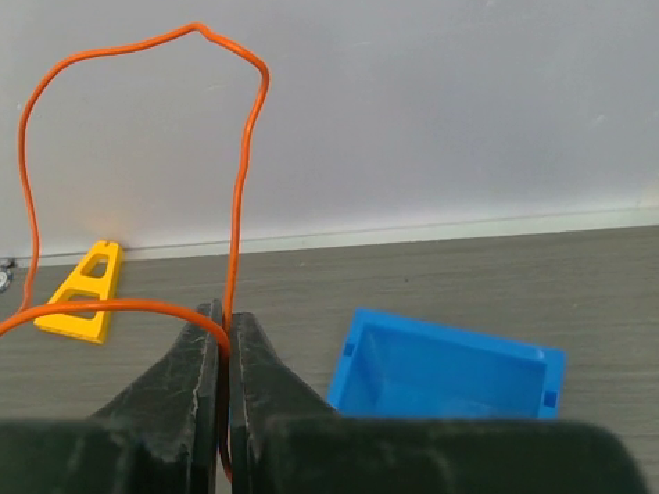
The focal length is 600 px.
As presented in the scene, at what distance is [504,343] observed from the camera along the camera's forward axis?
456 millimetres

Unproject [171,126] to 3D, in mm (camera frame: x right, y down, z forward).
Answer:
(-151, -114, 555)

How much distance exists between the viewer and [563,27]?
47.0cm

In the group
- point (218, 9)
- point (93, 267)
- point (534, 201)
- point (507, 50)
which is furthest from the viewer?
point (93, 267)

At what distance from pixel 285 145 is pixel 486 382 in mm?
274

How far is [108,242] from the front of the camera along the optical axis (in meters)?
0.72

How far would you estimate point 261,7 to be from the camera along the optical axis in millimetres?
452

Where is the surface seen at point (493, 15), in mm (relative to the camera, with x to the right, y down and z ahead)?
(117, -169, 461)

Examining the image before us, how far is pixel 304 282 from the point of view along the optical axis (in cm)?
64.9

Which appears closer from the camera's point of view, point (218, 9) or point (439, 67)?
point (218, 9)

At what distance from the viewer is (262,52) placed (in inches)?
19.11

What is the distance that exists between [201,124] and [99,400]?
1.023 ft

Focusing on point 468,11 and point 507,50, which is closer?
point 468,11

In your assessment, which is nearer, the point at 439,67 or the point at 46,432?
the point at 46,432

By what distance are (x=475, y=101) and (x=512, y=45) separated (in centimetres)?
5.9

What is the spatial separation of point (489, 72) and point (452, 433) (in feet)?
1.66

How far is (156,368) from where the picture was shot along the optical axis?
0.317 feet

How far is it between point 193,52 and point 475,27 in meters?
0.22

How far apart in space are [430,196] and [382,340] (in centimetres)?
19.4

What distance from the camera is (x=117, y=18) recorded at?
458 millimetres

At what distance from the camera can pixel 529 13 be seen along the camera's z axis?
46.0 centimetres

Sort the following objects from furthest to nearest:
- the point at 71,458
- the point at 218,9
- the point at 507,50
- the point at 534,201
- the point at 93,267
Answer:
1. the point at 93,267
2. the point at 534,201
3. the point at 507,50
4. the point at 218,9
5. the point at 71,458

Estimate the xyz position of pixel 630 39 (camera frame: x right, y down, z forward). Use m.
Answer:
(0.218, -0.153, 0.480)
